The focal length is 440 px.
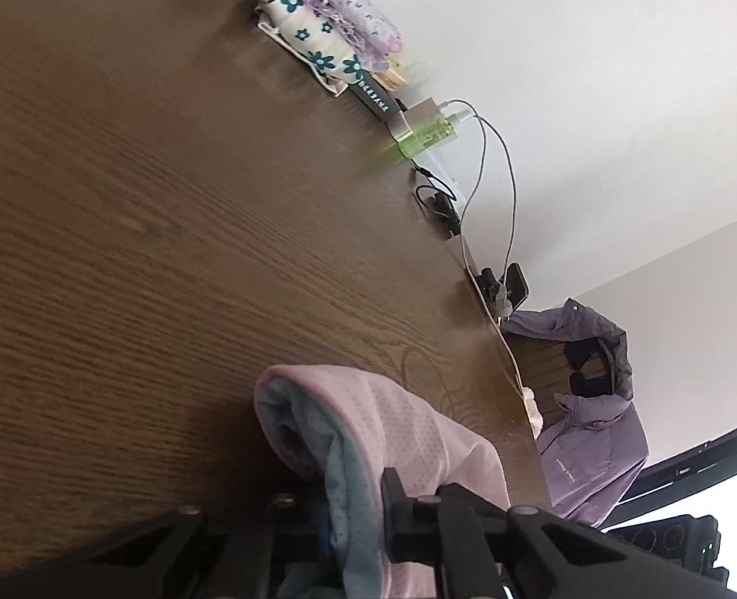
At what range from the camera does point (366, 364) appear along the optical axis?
0.794 feet

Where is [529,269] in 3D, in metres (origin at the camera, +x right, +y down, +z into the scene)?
(0.455, -0.095, 1.193)

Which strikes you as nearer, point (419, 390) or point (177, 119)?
point (177, 119)

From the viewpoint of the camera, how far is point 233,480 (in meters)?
0.128

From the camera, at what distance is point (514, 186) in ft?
3.073

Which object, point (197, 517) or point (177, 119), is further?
point (177, 119)

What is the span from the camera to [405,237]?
0.430 m

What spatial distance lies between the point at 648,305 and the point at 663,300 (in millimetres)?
57

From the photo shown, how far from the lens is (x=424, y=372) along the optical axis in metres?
0.311

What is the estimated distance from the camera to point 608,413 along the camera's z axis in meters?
0.822

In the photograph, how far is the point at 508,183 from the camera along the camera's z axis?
36.46 inches

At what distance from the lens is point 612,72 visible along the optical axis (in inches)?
27.36

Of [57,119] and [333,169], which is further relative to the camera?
[333,169]

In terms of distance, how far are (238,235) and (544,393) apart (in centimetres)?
87.2

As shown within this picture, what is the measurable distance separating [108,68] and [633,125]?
39.20 inches

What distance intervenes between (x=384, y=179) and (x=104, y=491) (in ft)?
1.419

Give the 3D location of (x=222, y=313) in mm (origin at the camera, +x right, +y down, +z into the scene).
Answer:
(-56, 4, 164)

